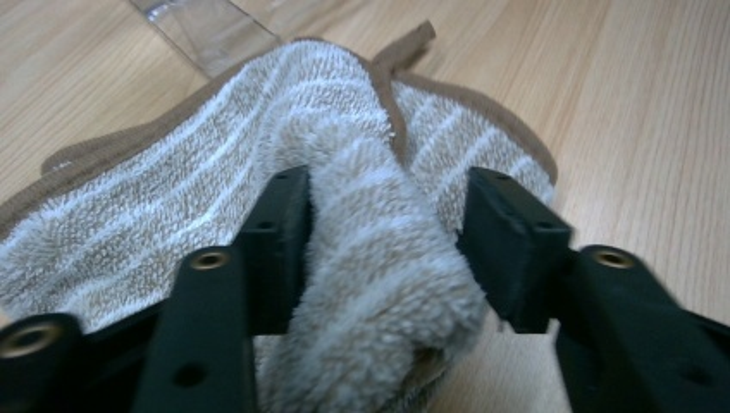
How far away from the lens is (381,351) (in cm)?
6.6

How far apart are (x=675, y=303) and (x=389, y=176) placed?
57 millimetres

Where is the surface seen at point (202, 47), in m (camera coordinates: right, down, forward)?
(-0.086, -0.085, 0.197)

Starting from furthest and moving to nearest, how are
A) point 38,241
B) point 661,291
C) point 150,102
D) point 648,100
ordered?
point 150,102
point 648,100
point 38,241
point 661,291

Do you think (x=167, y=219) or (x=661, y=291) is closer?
(x=661, y=291)

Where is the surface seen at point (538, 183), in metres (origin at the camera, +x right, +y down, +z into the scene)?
(0.051, -0.007, 0.109)

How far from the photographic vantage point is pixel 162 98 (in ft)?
0.59

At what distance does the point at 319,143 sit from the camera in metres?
0.10

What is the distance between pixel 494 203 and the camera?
8.2 cm

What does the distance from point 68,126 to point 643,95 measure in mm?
260

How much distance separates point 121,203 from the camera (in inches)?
4.20

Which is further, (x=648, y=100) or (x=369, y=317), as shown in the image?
(x=648, y=100)

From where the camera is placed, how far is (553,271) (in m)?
0.07

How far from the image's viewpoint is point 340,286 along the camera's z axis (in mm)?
75

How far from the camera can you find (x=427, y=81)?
0.13m

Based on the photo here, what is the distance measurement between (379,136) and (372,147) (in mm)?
11

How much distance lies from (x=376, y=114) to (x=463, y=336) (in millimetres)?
65
